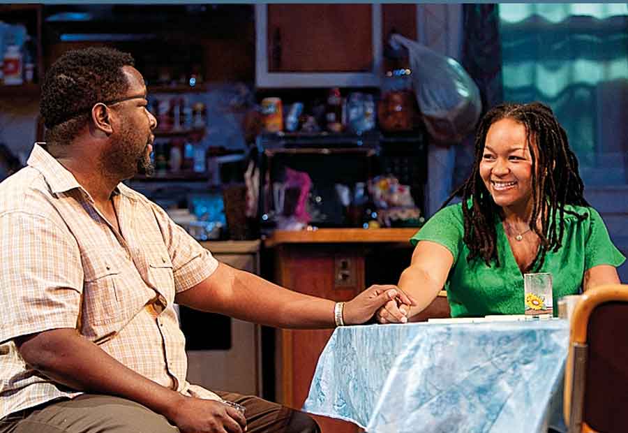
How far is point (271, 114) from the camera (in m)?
9.474
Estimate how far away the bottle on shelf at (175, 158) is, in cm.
1011.4
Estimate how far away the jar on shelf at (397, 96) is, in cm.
959.0
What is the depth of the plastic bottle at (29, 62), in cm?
1001.2
